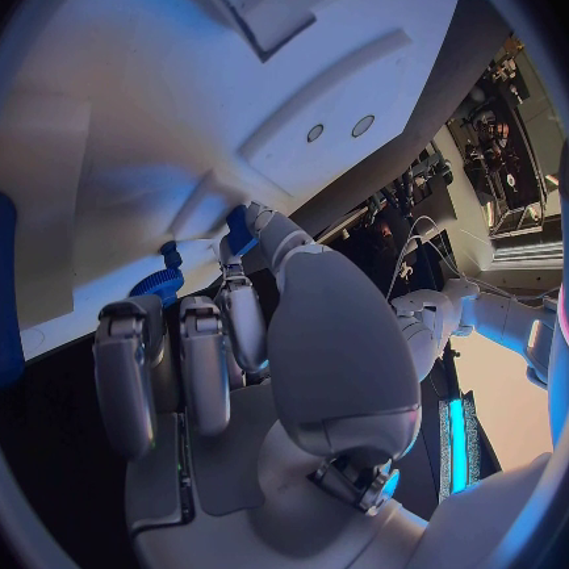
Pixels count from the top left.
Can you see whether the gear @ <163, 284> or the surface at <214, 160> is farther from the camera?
The gear @ <163, 284>
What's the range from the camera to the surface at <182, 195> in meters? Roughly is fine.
0.09 meters
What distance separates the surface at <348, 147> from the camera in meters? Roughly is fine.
0.14 meters
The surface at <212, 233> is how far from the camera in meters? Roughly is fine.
0.14 meters
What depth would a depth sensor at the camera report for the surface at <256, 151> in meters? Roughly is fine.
0.09 meters
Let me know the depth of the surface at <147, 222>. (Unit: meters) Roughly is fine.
0.08 meters
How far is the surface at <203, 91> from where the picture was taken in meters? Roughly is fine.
0.05 meters
